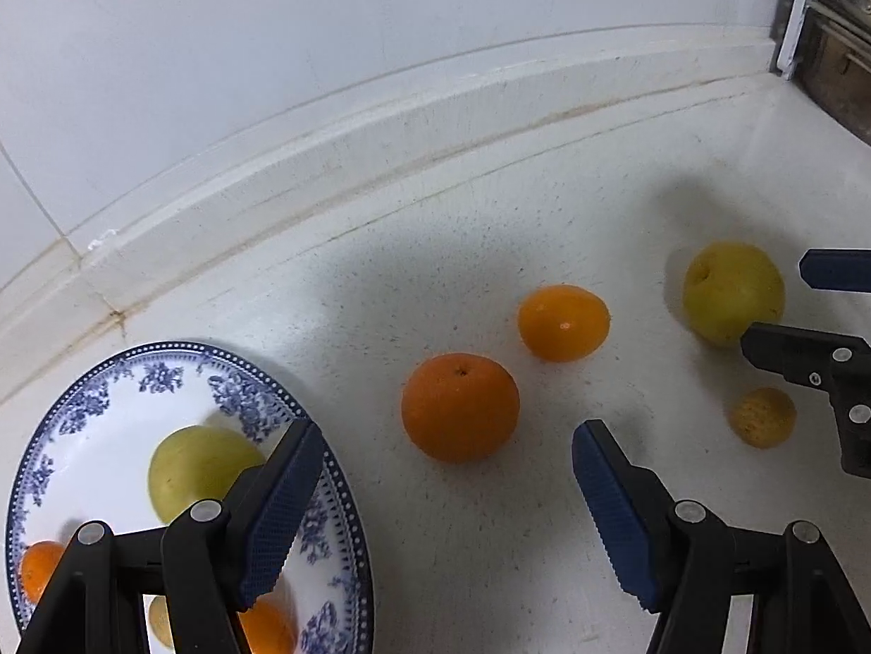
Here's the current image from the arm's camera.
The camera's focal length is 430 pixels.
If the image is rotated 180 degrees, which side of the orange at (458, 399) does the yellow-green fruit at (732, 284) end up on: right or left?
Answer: left
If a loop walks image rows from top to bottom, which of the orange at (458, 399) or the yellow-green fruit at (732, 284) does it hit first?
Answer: the yellow-green fruit
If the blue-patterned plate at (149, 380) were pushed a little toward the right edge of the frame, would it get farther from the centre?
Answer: no
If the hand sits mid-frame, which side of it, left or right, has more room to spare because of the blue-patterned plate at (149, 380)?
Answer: right
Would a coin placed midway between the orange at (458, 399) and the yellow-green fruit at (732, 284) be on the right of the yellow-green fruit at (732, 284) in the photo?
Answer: no
